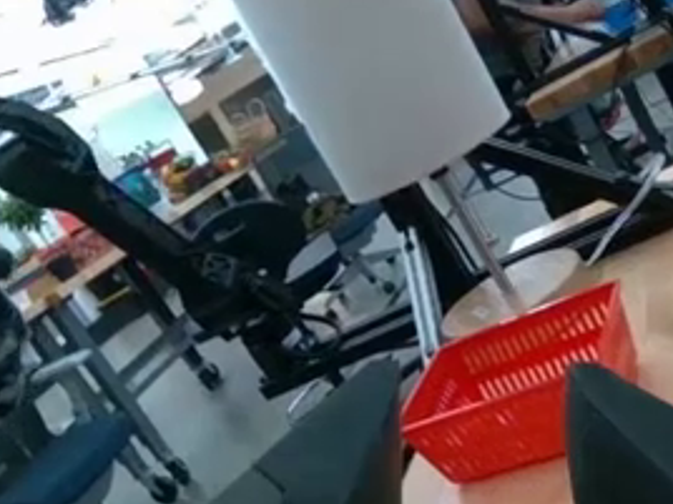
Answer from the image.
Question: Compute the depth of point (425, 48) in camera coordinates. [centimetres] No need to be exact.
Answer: about 62 centimetres

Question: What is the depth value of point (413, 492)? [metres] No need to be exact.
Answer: about 0.55 metres

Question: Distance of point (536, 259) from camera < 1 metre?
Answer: yes

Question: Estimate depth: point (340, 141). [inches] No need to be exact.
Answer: about 25 inches

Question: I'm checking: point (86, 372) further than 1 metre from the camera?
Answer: yes

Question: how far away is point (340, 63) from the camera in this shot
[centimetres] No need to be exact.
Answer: about 62 centimetres

